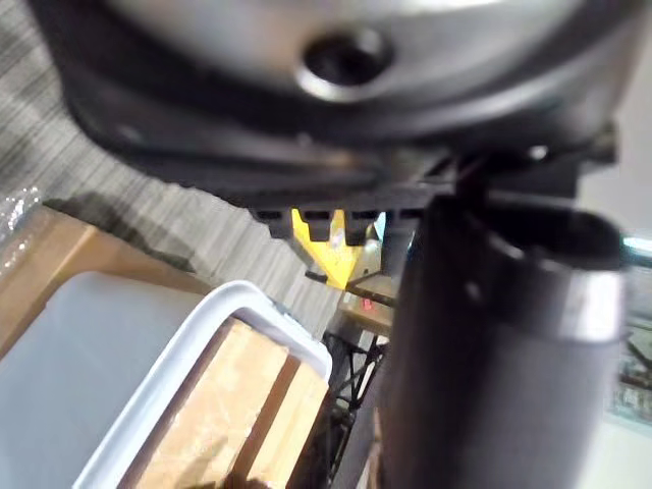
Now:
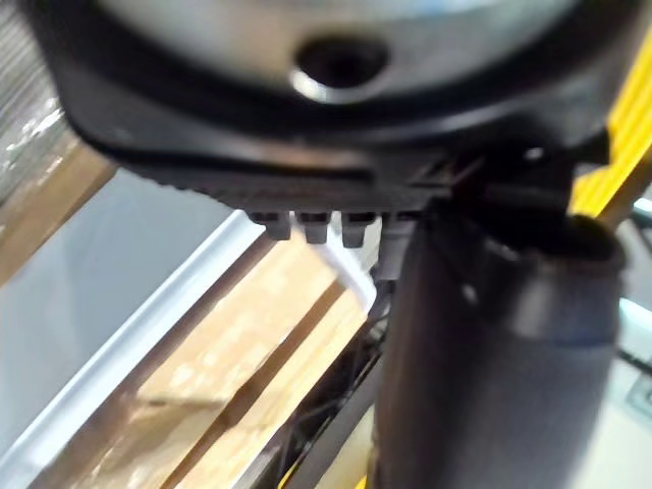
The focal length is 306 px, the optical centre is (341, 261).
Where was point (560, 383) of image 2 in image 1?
moved
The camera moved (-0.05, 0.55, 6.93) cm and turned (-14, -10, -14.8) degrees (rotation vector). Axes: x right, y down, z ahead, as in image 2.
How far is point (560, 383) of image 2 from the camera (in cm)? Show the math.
Same point in image 1: it moved, so can't triangulate
Estimated depth ≈ 4.7 cm
